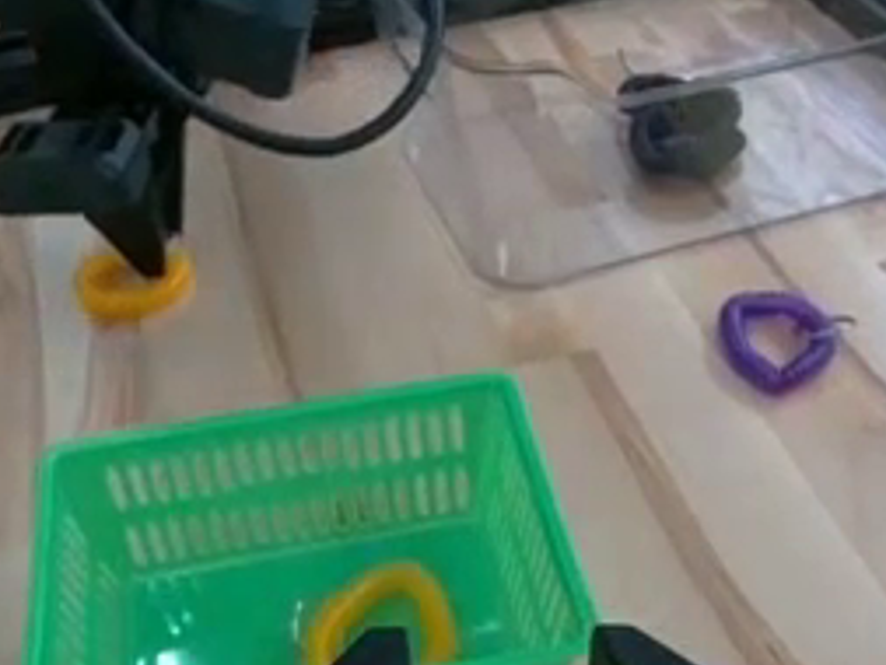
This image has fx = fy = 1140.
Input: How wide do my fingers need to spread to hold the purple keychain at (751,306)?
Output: I'd say 4.7 centimetres.
